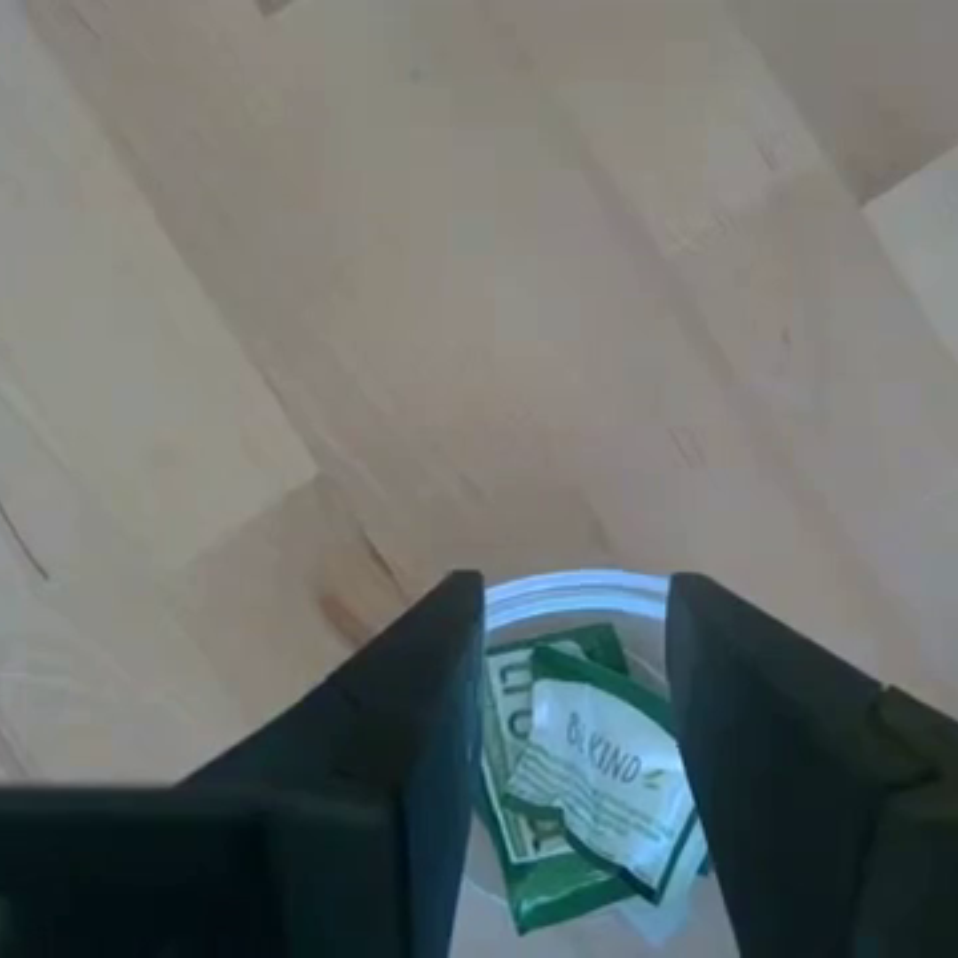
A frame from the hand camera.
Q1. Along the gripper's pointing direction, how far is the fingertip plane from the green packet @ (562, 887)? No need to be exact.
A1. 4 cm

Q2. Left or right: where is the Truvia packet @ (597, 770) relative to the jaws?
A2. right

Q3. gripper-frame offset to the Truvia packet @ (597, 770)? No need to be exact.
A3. right: 1 cm; down: 6 cm; forward: 5 cm

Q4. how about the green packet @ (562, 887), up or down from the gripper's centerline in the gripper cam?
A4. down

